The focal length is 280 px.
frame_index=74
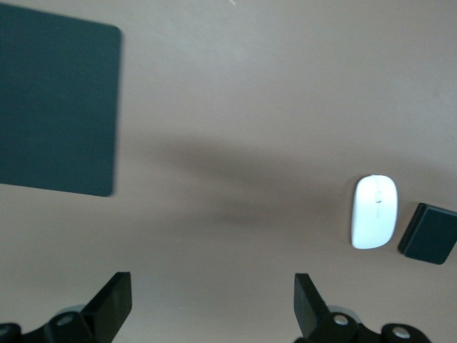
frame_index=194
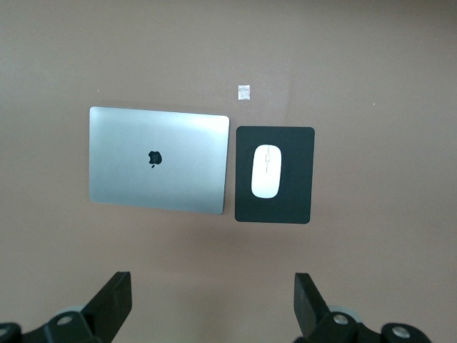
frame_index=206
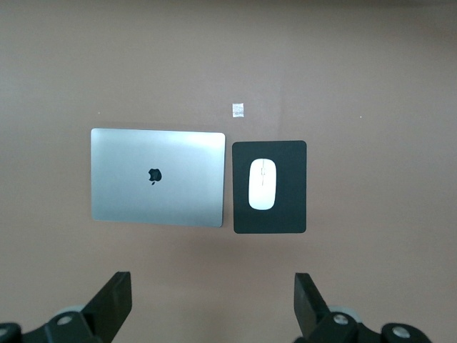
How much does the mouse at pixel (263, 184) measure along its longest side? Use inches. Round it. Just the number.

4

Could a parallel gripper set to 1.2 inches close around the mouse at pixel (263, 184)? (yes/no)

no

